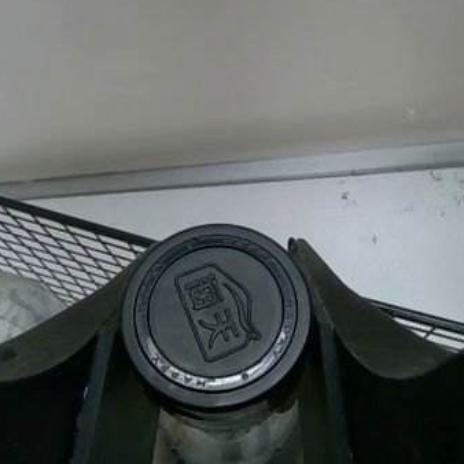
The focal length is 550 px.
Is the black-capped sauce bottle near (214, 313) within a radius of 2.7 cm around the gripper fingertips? No.
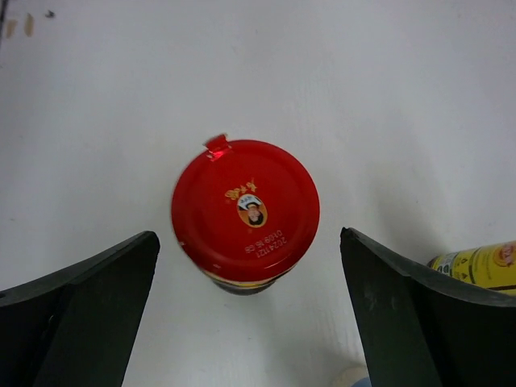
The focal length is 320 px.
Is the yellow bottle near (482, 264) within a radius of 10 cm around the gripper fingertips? No.
